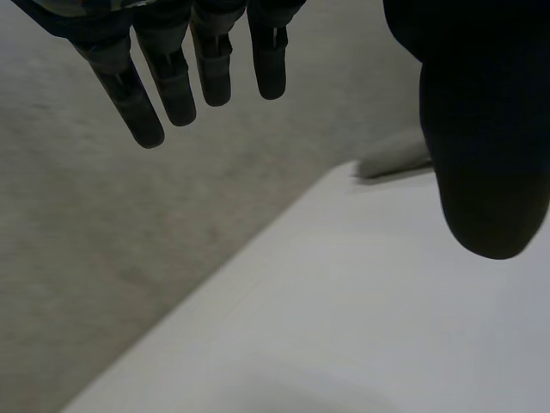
Farther one, pixel (318,102) or pixel (252,102)? Reply in plain English. Answer: For pixel (318,102) versus pixel (252,102), the deeper object is pixel (318,102).
Depth ordering question: pixel (180,157) in front of pixel (11,229) relative to the camera? Answer yes or no. Answer: no
How far would I have to move to get from pixel (252,102) to pixel (317,14) in a straight line in meters? Reply in plain English. Answer: The distance of pixel (252,102) from pixel (317,14) is about 0.434 m.
Can you tell if pixel (192,126) is closer to the camera than pixel (353,90)? Answer yes or no. Answer: yes
I'm wondering how far pixel (11,229) is from pixel (318,102). Use meters. Reply in plain English. Answer: In the real scene, pixel (318,102) and pixel (11,229) are separated by 0.792 m, point to point.
Find the depth of pixel (317,14). Use meters. Reply in plain English. Answer: In this image, the depth of pixel (317,14) is roughly 1.036 m.
